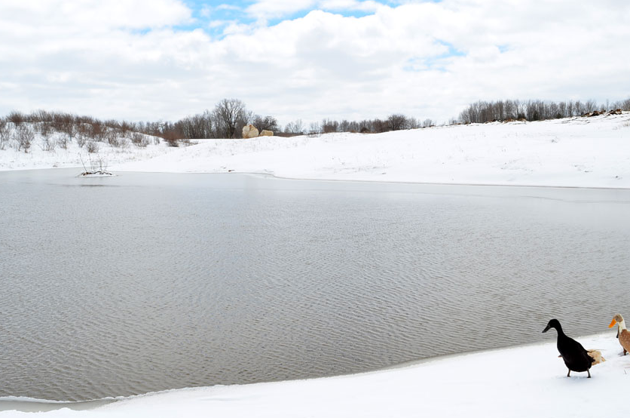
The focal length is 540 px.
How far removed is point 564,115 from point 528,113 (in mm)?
5087

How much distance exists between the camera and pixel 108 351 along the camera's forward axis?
6.22m

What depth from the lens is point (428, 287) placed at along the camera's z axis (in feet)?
28.2

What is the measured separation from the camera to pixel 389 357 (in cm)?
590

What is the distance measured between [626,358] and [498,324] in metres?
2.31

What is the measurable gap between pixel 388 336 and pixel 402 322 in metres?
0.54

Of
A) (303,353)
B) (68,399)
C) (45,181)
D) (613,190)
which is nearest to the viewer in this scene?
(68,399)

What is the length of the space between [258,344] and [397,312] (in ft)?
6.80

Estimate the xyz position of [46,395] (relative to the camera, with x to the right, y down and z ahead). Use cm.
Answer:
(-258, 179, 516)

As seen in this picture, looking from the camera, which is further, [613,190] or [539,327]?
[613,190]

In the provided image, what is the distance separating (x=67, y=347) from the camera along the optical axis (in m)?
6.37

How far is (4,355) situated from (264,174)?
103 feet

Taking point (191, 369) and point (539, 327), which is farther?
point (539, 327)

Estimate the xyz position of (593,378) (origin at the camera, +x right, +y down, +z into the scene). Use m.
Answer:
(2.15, 1.31, 4.19)

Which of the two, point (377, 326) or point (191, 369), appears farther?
point (377, 326)

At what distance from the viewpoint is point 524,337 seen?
20.9 feet

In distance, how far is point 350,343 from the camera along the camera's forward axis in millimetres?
6335

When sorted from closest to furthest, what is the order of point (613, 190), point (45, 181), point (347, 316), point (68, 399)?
point (68, 399) → point (347, 316) → point (613, 190) → point (45, 181)

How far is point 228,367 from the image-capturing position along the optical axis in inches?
225

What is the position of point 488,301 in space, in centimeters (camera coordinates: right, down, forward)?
(250, 133, 782)

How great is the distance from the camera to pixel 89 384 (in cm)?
540

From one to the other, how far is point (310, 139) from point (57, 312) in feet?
172

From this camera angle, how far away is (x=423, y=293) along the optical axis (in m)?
8.27
